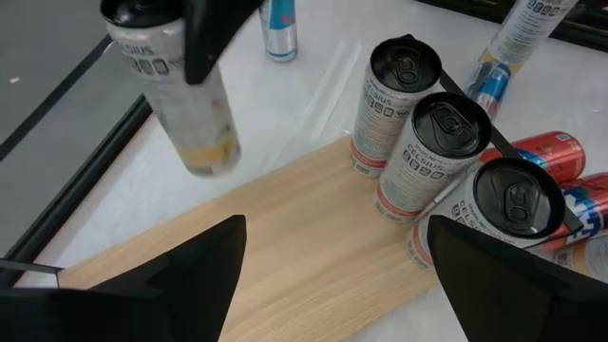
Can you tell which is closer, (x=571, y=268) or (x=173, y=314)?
(x=173, y=314)

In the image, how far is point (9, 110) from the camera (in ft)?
4.759

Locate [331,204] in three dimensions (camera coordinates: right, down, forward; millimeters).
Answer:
(27, 34, 339)

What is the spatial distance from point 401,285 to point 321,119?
0.818 ft

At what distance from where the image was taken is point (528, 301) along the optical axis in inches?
2.50

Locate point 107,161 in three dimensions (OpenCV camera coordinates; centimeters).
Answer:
(-27.1, -1.6, 41.5)

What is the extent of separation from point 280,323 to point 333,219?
11.5 centimetres

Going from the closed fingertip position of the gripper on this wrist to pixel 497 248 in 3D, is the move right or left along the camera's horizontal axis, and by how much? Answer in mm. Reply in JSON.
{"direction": "right", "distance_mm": 38}

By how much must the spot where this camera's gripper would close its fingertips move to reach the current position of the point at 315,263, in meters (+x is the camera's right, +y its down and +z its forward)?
(-0.001, 0.072, 0.203)

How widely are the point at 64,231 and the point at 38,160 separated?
131.6cm

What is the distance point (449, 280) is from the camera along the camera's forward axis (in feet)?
0.302

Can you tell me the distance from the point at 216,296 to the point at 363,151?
25.6 centimetres

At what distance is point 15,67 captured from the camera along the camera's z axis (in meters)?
1.554

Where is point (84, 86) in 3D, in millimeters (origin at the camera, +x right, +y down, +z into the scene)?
(-1098, -429, 1502)

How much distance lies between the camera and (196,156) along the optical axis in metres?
0.257

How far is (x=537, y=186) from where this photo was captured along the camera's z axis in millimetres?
191

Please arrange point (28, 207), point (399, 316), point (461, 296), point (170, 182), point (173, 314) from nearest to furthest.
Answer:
point (173, 314)
point (461, 296)
point (399, 316)
point (170, 182)
point (28, 207)

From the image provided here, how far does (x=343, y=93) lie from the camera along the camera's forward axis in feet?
1.528

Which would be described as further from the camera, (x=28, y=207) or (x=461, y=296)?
(x=28, y=207)

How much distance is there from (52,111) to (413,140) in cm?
180.1

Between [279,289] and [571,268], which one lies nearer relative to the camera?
[279,289]

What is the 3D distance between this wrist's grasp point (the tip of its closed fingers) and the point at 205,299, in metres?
0.050

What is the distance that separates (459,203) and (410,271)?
0.418ft

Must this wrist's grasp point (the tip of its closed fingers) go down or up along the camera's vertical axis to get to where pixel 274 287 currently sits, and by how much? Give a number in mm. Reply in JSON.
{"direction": "down", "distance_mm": 94}

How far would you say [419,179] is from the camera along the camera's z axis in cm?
23.4

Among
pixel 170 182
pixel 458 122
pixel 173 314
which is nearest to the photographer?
pixel 173 314

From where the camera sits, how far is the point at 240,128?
1.452 ft
